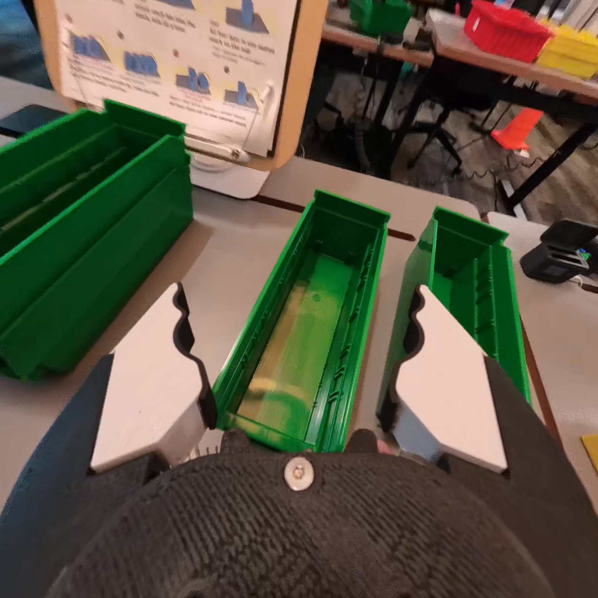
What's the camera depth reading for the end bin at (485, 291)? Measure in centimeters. approximately 33.1 cm
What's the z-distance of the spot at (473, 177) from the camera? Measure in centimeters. approximately 209.8 cm
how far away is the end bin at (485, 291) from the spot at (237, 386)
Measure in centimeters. approximately 33.2 cm
